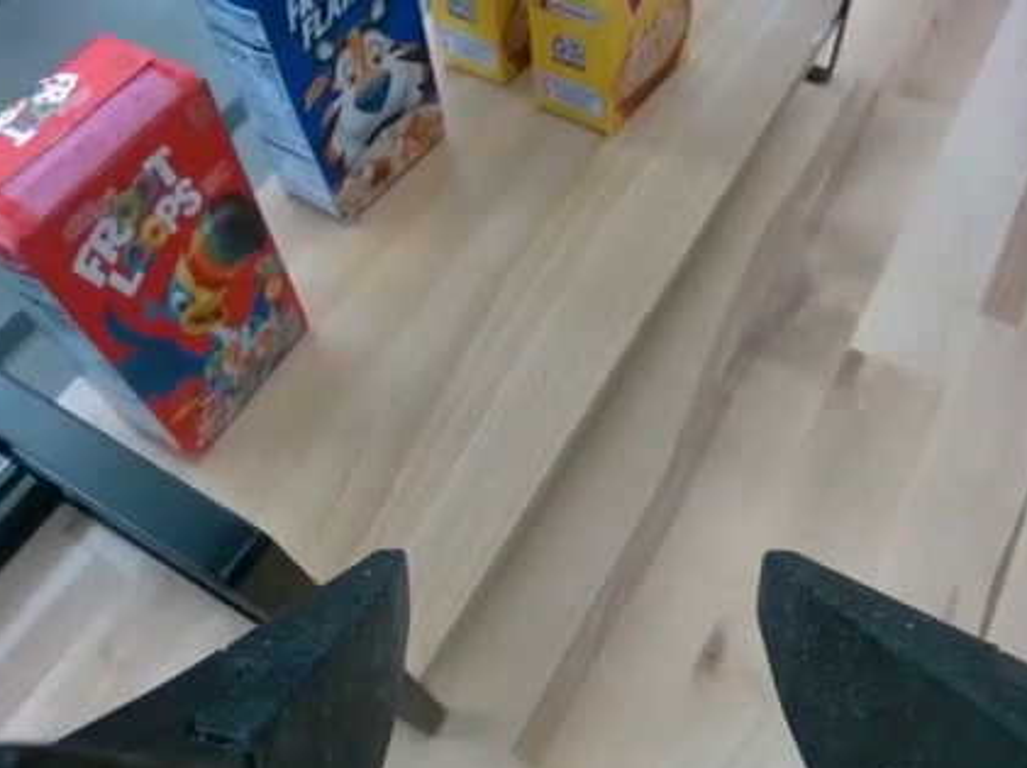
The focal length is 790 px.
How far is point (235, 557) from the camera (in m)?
0.135
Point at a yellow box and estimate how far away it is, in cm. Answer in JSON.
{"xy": [608, 45], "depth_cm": 32.6}
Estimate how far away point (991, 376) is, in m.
0.336
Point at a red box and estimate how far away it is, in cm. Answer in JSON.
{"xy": [93, 191], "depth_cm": 20.9}
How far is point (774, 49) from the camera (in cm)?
38.4
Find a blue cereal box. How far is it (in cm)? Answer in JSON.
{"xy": [325, 57], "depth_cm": 29.7}
